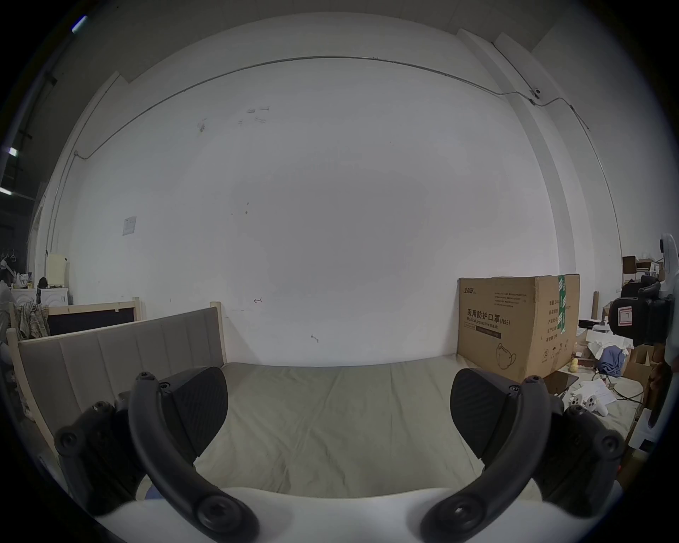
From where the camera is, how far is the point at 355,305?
1.145m

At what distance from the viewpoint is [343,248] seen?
45.56 inches

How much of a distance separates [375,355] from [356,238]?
709mm

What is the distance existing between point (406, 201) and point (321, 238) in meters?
0.579

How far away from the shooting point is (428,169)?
1182 millimetres

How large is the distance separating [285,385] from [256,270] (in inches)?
26.42

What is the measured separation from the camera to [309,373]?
1003mm

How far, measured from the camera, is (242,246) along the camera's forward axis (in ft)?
3.752

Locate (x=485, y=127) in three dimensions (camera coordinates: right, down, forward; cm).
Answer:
(133.0, -133.1, 119.6)

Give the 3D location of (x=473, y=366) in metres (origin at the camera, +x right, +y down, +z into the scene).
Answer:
(0.741, 0.526, 0.881)

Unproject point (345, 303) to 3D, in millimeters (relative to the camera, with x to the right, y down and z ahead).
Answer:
(33, 179, 1145)

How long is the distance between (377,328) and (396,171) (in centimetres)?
100.5

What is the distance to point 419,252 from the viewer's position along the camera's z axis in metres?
1.164

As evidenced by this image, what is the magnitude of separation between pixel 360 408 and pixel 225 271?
1.069m

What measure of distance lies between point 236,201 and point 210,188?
27.1cm

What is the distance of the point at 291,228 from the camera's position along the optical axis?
1155 mm

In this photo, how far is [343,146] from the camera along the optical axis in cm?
118.3

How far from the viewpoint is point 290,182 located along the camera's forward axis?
116.7 cm
